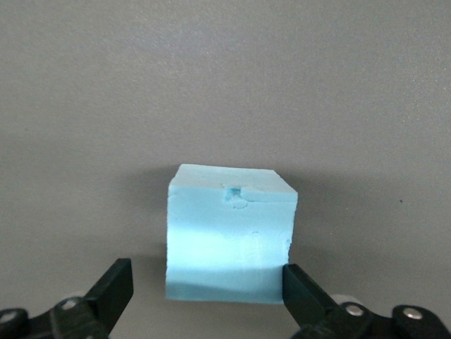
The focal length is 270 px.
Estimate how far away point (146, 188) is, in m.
0.181
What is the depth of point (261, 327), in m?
0.201
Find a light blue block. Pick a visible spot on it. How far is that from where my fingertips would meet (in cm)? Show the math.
Where the fingertips would meet: at (210, 276), depth ~ 16.4 cm
Light blue block: at (230, 215), depth ~ 13.2 cm
Forward = object depth - fingertip depth = 13.2 - 16.4 = -3.2 cm
Right of the fingertips ~ 1.2 cm
Down from the fingertips ~ -4.1 cm
Total distance = sqrt(forward**2 + right**2 + down**2) = sqrt((-3.2)**2 + 1.2**2 + (-4.1)**2) = 5.3 cm
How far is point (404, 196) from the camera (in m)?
0.183
